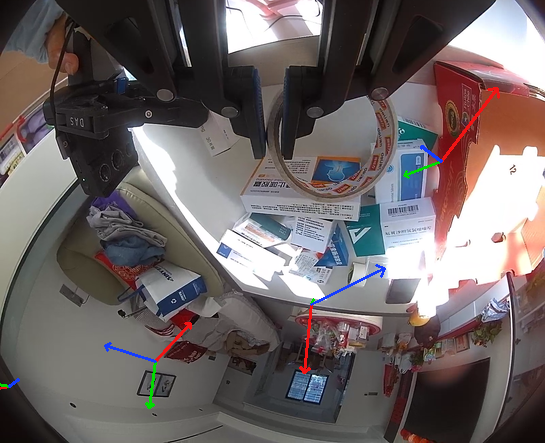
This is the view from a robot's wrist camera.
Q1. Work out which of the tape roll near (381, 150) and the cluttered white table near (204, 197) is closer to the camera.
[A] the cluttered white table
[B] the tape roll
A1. [B] the tape roll

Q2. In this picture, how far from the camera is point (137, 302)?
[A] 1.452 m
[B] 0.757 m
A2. [A] 1.452 m

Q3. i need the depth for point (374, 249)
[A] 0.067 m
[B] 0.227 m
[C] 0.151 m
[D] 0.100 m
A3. [B] 0.227 m

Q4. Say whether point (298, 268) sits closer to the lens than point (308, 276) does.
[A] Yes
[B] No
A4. [A] Yes

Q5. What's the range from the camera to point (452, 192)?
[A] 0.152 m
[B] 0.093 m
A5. [A] 0.152 m

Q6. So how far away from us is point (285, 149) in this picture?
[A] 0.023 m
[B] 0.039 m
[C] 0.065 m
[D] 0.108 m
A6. [D] 0.108 m

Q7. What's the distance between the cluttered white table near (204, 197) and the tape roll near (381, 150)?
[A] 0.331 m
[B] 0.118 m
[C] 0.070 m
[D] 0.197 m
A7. [A] 0.331 m

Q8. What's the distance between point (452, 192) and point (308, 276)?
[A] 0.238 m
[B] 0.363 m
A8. [B] 0.363 m

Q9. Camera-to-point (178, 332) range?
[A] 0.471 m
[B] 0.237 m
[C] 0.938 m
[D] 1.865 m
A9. [D] 1.865 m

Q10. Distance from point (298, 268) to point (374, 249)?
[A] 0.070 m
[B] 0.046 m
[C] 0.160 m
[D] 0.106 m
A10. [C] 0.160 m

